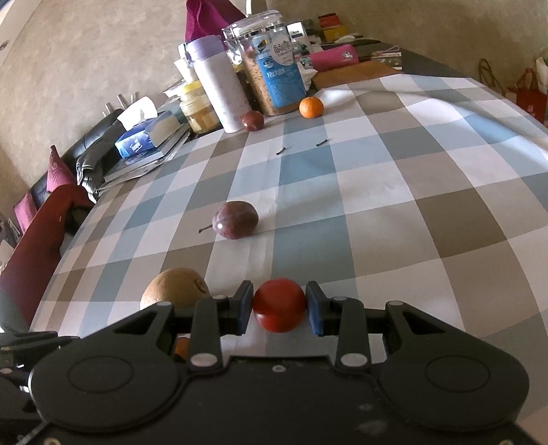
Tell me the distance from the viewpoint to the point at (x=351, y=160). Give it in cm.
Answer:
In camera coordinates, the point at (x=351, y=160) has a depth of 27.4 cm.
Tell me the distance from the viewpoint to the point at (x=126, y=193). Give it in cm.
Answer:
In camera coordinates, the point at (x=126, y=193) has a depth of 45.5 cm.
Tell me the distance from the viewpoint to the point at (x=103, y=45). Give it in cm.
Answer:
In camera coordinates, the point at (x=103, y=45) has a depth of 113.8 cm.
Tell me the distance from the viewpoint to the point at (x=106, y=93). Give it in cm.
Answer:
In camera coordinates, the point at (x=106, y=93) has a depth of 141.5 cm.
